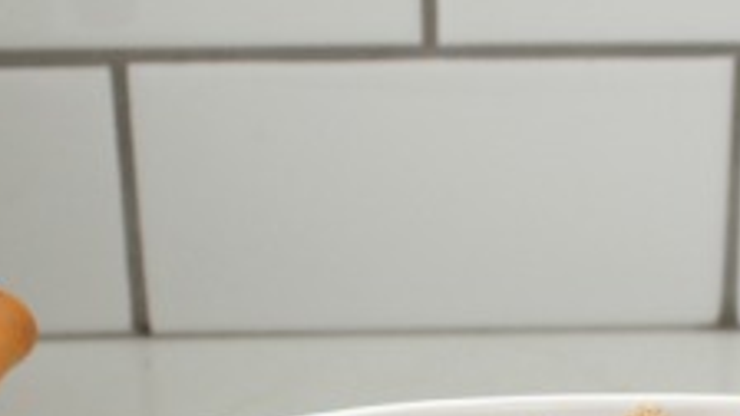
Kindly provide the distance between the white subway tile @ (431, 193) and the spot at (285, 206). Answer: 3.8cm
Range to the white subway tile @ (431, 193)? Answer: 94.8cm
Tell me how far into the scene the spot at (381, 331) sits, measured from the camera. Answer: 97.4cm
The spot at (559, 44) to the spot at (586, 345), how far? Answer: 8.5cm
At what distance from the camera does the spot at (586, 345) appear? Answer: 97.0cm
